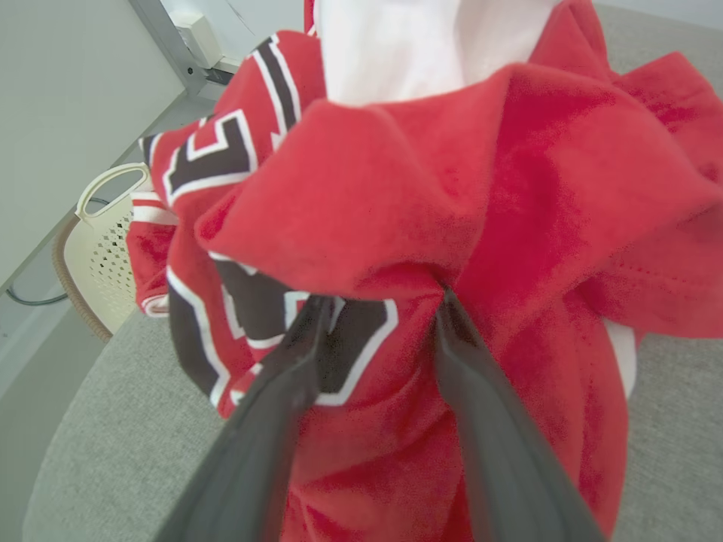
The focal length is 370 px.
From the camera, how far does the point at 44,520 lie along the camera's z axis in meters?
0.16

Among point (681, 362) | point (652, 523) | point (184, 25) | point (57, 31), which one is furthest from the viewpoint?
point (184, 25)

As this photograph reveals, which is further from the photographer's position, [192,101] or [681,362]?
[192,101]

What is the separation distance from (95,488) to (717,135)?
294 millimetres

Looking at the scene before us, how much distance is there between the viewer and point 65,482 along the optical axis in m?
0.17

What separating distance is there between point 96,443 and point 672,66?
11.56 inches

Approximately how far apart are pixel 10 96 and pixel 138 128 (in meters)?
0.20

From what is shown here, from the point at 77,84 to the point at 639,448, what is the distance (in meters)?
0.83

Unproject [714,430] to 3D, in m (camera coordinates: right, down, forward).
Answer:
(0.124, 0.056, 0.115)

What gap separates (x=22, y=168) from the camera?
563mm

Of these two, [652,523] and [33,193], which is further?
[33,193]

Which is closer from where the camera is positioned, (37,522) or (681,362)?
(681,362)

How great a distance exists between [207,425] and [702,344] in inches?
8.09

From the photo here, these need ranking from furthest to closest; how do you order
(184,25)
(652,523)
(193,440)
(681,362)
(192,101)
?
(192,101), (184,25), (193,440), (681,362), (652,523)

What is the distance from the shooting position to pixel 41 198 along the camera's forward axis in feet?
1.93

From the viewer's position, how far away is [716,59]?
0.21m

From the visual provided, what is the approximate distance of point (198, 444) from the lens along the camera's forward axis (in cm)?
15.6

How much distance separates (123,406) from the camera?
17.7 centimetres

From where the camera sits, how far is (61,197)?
614mm

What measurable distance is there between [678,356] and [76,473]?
269 millimetres

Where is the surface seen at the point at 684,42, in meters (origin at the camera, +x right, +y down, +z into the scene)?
(0.215, -0.153, 0.228)

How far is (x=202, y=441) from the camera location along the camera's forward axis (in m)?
0.16

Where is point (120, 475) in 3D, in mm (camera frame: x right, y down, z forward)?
(-110, 93, 161)
